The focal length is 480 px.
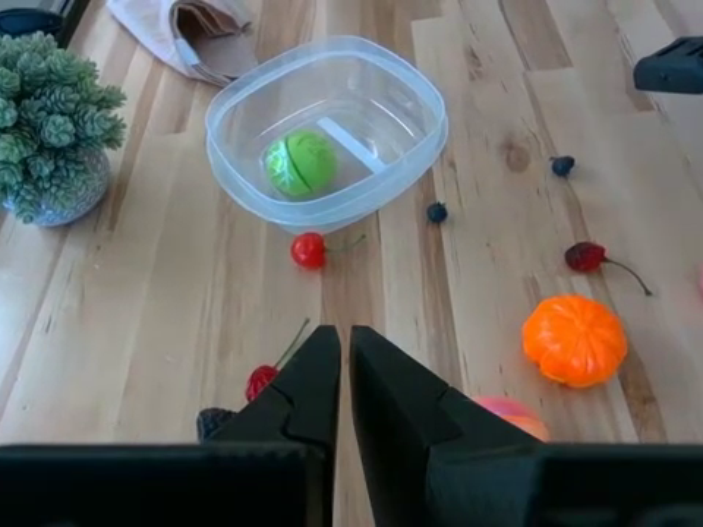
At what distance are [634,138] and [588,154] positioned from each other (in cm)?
3.9

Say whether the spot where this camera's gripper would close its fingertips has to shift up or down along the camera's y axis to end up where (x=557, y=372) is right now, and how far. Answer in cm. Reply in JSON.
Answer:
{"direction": "down", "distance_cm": 4.1}

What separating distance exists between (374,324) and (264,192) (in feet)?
0.491

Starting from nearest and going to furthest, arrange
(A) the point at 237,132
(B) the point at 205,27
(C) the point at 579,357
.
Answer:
(C) the point at 579,357, (A) the point at 237,132, (B) the point at 205,27

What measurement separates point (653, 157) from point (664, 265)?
0.096 m

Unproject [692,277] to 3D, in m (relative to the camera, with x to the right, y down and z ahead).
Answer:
(0.215, 0.009, 0.319)

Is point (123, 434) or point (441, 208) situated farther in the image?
point (441, 208)

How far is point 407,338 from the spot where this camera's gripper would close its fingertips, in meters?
0.209

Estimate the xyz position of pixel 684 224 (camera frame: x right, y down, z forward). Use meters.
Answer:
(0.223, -0.026, 0.339)

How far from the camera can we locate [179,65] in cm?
49.5

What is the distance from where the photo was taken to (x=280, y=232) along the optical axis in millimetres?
370

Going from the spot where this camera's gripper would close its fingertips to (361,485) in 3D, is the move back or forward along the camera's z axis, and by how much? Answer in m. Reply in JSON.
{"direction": "forward", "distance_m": 0.159}

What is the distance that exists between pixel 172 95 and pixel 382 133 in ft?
0.760

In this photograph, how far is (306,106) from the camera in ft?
1.471

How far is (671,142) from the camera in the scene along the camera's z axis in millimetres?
378

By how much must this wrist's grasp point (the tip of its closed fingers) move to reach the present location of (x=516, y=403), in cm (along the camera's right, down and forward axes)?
(9.0, 5.7, 15.9)

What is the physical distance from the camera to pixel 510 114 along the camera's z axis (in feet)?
1.349

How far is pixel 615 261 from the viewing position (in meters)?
0.330

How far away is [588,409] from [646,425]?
29 millimetres

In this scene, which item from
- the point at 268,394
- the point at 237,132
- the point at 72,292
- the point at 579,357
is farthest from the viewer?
the point at 237,132

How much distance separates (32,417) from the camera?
0.307 m

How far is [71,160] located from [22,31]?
0.332m

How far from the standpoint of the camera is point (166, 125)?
0.455 m

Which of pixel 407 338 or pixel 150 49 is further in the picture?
pixel 150 49

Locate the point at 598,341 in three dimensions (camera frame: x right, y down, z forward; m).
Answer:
(0.133, 0.042, 0.268)

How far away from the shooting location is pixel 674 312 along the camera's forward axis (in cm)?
30.7

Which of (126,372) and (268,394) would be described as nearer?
(268,394)
